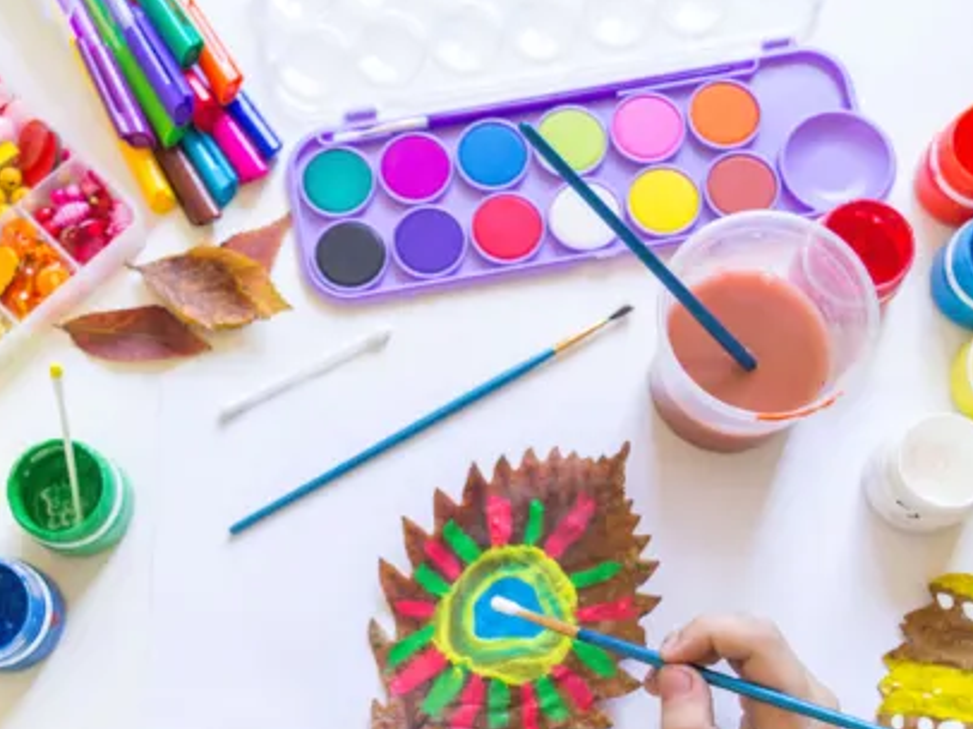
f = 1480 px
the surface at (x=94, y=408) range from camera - 51.0 centimetres
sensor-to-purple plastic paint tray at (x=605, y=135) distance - 52.5 centimetres
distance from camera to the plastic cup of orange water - 47.1 centimetres
